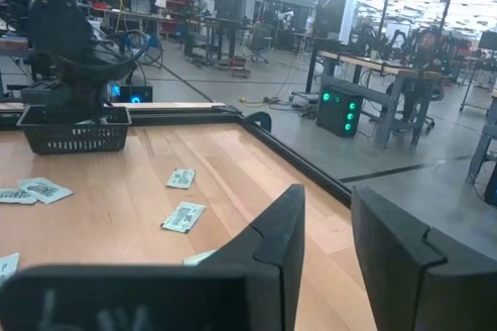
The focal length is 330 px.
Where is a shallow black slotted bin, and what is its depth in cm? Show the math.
Pixel: (55, 134)
Opposite edges: (74, 112), (74, 152)
Span in pixels = 152 - 112 = 40 px
Real span ≈ 6.6 cm
Depth = focal length * real span / span in pixels = 330 * 6.6 / 40 = 54.5 cm
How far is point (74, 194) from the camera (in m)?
0.432
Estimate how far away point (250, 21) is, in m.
4.647
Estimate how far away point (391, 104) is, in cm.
335.1
